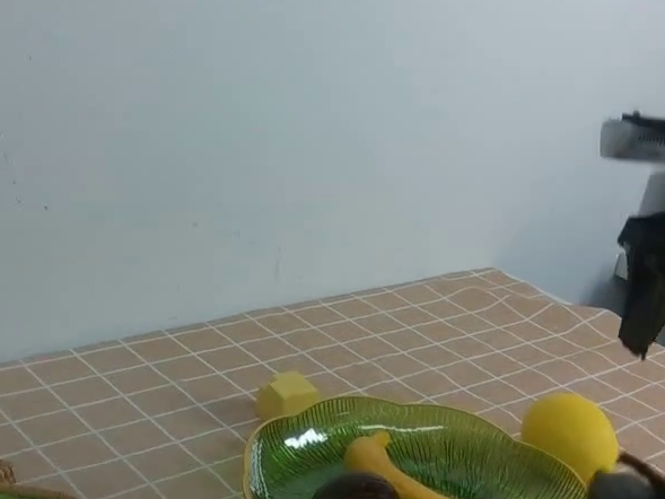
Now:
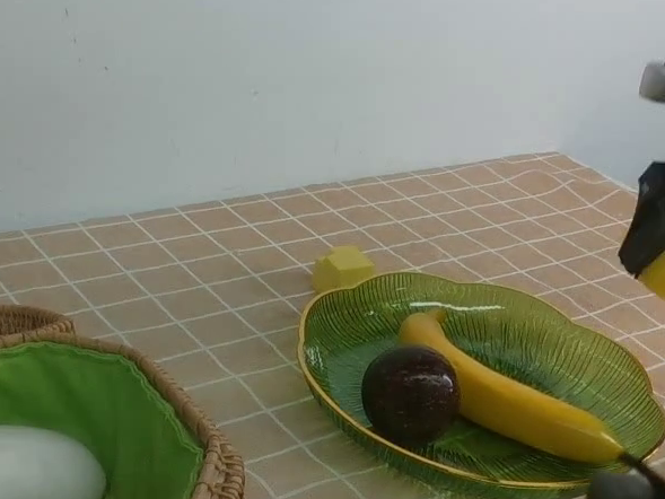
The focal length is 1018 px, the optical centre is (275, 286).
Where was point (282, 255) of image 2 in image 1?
[226, 383]
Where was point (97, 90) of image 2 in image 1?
[38, 229]
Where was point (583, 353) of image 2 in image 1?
[525, 471]
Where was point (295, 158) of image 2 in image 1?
[236, 285]
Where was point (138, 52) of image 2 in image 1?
[77, 191]
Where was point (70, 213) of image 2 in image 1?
[12, 350]
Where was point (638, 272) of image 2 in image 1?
moved
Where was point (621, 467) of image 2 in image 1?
out of view
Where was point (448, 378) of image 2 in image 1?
out of view
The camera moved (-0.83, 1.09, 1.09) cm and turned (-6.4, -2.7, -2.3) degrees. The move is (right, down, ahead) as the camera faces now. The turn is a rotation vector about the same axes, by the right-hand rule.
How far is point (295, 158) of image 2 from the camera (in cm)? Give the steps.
Same point in image 1: (236, 285)
Lens distortion: small
Without the rotation = (236, 285) rotated by (6.4, 2.7, 2.3) degrees = (286, 170)
Parallax in y = 170 - 158 = 12 px
Pixels from centre = 170 - 286 = -116 px
Depth = (focal length * move down - pixels from centre * move ahead) / parallax = (1018 * 1.09 - (-116) * 1.09) / 12 = (1109.62 - (-126.44)) / 12 = 1236.06 / 12 = 103.0 cm
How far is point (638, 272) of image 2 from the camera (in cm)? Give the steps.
Same point in image 1: it moved, so can't triangulate
Depth by eye ~ 71.4 cm
